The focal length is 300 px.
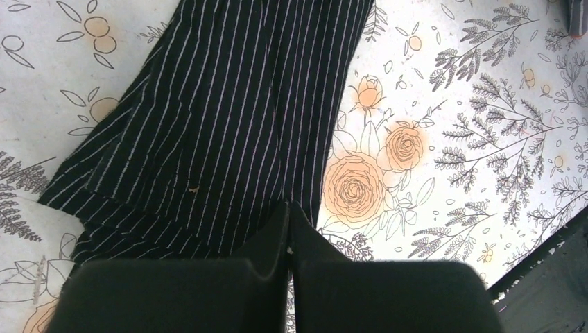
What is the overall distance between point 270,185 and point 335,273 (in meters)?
0.122

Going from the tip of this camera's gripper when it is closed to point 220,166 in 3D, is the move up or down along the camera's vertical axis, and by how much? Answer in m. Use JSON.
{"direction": "up", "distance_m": 0.021}

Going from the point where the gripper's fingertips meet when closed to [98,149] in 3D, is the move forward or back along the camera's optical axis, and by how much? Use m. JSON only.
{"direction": "back", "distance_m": 0.020}

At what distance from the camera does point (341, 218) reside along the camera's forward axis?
16.6 cm

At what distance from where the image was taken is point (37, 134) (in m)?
0.123

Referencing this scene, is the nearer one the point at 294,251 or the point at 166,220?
the point at 294,251

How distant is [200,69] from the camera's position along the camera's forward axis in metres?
0.142

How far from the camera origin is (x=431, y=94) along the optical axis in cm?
18.5

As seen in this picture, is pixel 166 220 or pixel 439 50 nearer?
pixel 166 220

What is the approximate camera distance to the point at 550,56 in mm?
219

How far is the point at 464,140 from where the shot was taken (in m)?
0.193

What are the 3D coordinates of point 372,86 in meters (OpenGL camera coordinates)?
(0.044, 0.048, -0.172)

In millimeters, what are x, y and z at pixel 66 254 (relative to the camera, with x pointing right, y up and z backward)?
(-98, -36, -125)

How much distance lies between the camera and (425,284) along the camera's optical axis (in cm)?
3.2

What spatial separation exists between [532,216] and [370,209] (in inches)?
5.31

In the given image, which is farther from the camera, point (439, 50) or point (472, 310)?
point (439, 50)

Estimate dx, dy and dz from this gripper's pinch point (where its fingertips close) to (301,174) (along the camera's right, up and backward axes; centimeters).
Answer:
(0.5, 1.6, -0.9)

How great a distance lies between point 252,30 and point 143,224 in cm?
10.8

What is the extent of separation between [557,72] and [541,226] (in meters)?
0.116

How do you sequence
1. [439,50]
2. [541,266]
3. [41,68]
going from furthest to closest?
1. [541,266]
2. [439,50]
3. [41,68]

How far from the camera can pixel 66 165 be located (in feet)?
0.411

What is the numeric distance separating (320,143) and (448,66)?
10.4 cm

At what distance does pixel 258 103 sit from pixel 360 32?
0.074 metres

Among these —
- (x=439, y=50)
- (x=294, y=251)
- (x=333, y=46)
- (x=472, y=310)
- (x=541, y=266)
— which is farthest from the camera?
(x=541, y=266)

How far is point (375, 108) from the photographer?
17.3cm

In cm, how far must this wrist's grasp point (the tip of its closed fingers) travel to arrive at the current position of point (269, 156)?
2.8

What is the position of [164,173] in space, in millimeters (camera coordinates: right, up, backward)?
(-61, -2, -139)
